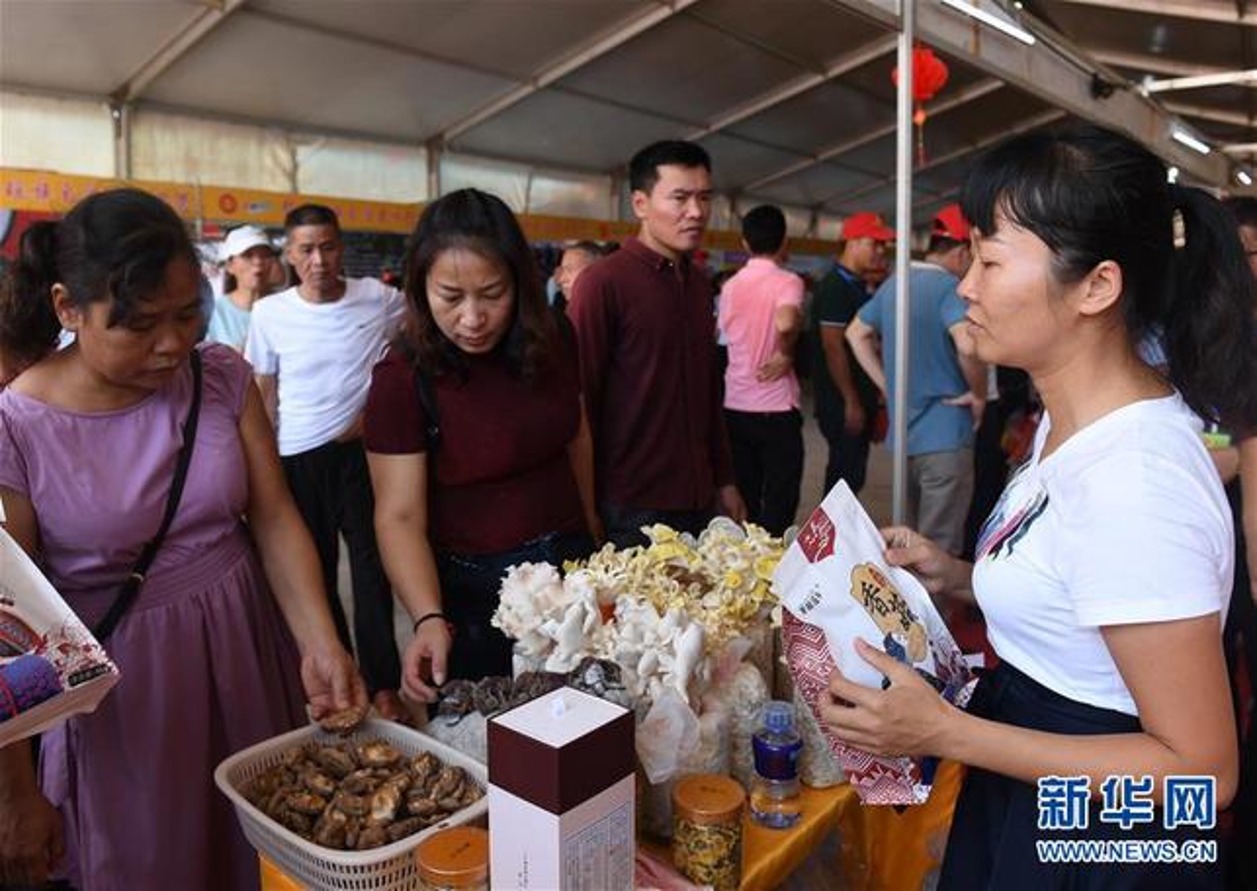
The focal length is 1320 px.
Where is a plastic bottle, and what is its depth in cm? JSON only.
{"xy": [777, 768], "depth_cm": 159.1}
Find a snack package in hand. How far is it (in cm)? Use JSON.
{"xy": [870, 610], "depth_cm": 145.3}
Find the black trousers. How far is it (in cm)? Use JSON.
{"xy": [354, 520], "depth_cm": 347.0}
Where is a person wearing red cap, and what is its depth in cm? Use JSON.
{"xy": [933, 378], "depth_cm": 371.6}
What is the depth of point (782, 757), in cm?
158.8
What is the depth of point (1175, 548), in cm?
126.0
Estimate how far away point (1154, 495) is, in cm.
128.4
